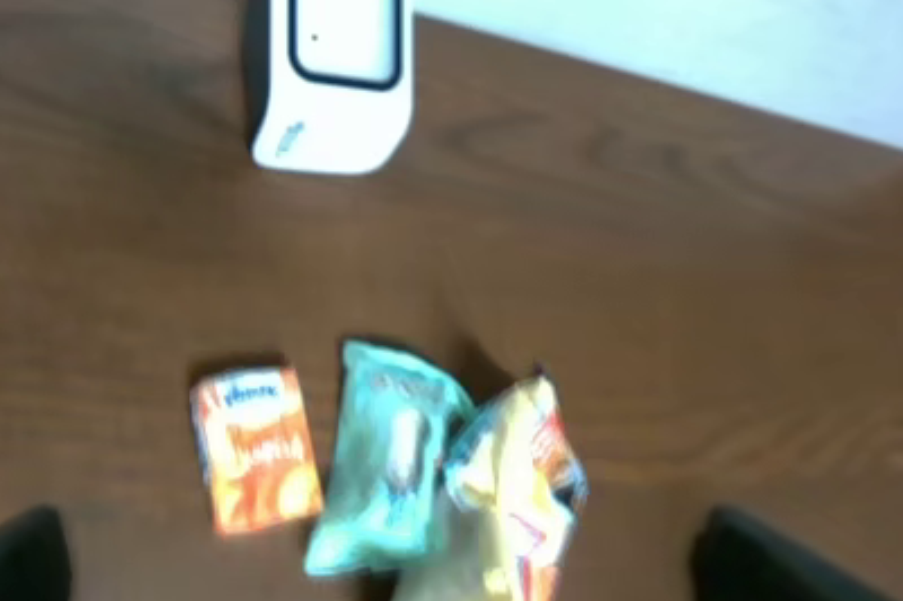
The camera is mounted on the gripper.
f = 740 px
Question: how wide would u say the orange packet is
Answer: Probably around 2.1 inches.

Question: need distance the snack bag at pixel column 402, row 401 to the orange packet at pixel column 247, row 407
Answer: I get 3.3 inches.

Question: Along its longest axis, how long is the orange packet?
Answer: Estimated 3.0 inches.

